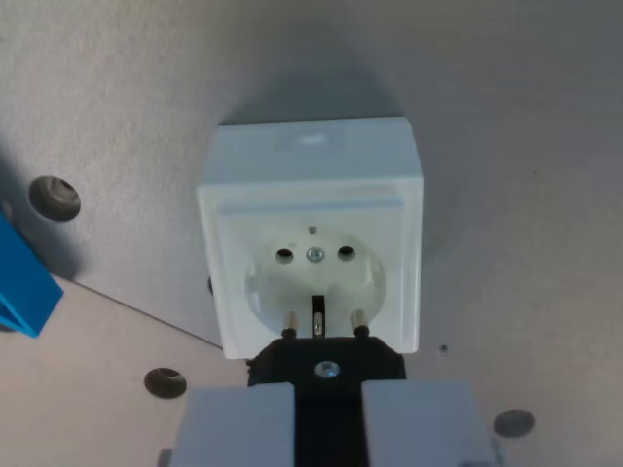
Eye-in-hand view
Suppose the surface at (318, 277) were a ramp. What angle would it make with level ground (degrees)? 2
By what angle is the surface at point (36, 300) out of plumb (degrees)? 1
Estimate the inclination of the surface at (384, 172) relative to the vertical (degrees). 5
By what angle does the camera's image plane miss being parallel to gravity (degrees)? 60
